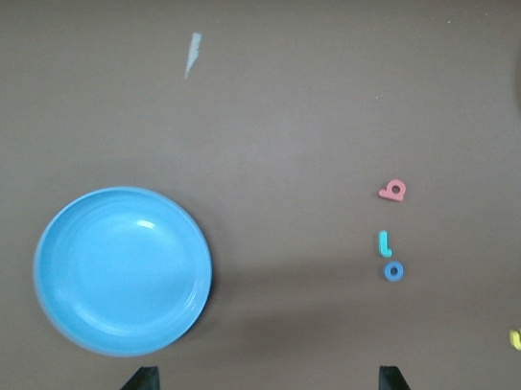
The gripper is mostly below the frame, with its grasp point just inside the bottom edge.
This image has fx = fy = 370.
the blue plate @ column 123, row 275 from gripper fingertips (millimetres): 343
